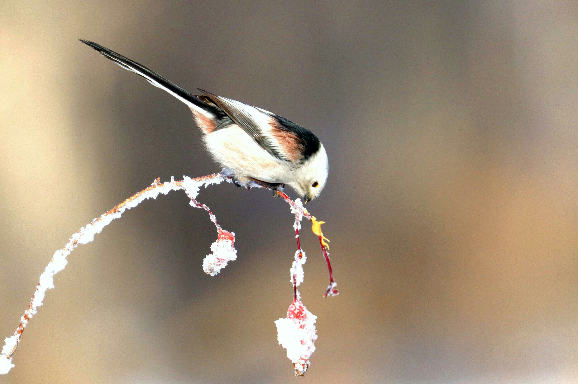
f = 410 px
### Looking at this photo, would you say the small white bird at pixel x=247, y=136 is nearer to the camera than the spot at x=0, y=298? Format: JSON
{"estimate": true}

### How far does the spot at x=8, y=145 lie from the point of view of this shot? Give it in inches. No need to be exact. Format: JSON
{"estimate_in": 11}

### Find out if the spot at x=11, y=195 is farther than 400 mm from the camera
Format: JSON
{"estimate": false}

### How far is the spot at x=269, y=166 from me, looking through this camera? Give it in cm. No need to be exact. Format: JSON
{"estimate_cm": 19}

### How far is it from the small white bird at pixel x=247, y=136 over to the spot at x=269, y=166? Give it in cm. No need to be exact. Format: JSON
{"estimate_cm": 2}

